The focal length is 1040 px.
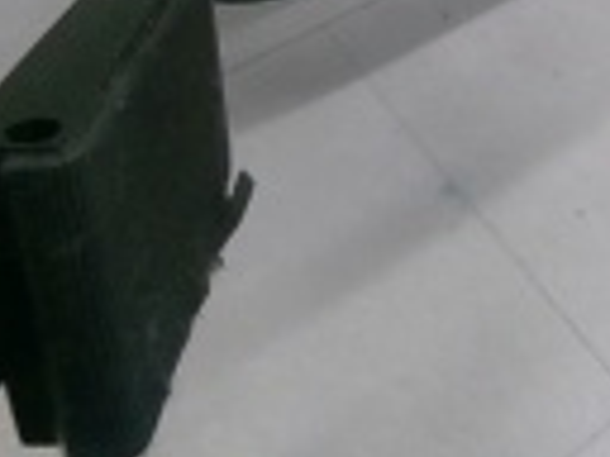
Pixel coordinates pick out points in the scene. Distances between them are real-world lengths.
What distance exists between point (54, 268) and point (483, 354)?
104mm

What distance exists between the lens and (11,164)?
8.0cm

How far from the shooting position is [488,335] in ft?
0.57

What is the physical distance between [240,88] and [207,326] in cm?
4.7

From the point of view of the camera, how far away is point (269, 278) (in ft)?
0.58

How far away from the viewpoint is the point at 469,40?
0.668 feet

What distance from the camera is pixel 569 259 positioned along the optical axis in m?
0.18

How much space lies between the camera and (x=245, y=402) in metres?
0.17

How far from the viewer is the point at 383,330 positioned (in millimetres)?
175

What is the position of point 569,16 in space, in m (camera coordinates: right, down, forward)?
(0.055, -0.044, 0.208)

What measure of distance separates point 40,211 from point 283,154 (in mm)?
111

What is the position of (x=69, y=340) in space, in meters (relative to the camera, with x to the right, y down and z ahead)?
(-0.018, 0.008, 0.086)

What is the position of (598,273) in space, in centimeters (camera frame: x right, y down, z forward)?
(5.3, 0.8, 18.1)

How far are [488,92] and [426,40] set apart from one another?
0.02m

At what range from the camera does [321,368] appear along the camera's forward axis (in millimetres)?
172

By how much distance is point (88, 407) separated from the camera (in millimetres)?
89
